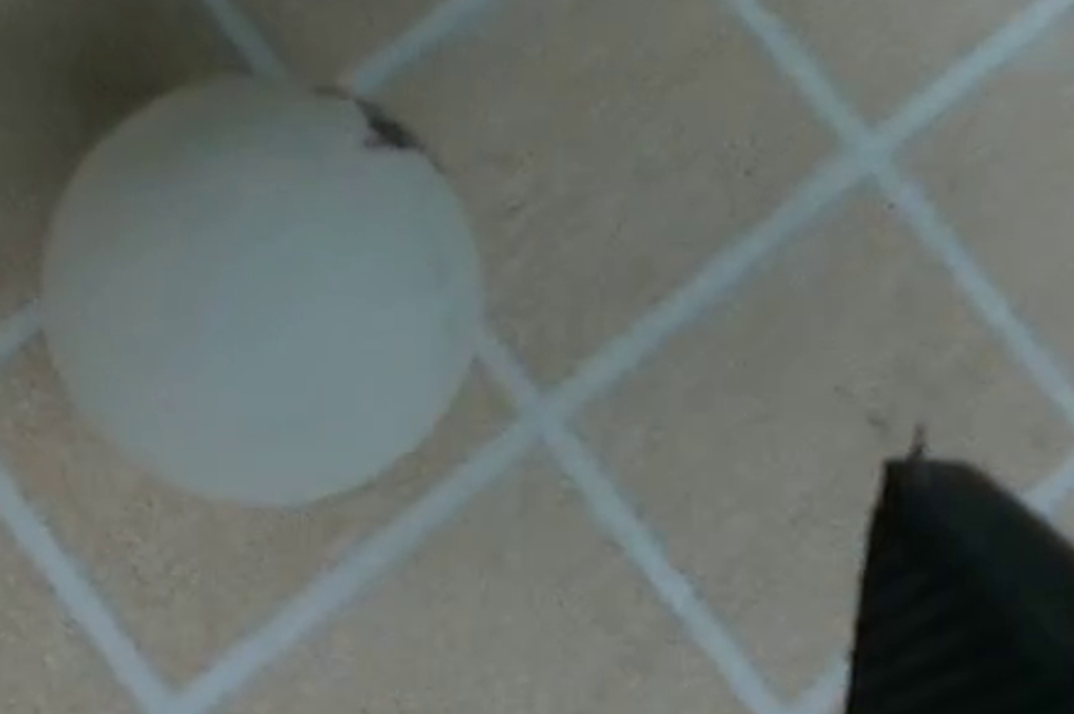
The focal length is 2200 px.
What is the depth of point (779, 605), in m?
0.231
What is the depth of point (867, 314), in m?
0.242
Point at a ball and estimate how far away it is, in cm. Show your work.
Location: (326, 338)
Edges: (226, 499), (300, 92)
Size in pixels = sqrt((300 - 226)**2 + (499 - 92)**2) = 414 px
True size ~ 3.7 cm
Depth = focal length * true size / size in pixels = 2200 * 3.7 / 414 = 19.7 cm
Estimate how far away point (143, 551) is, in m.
0.214
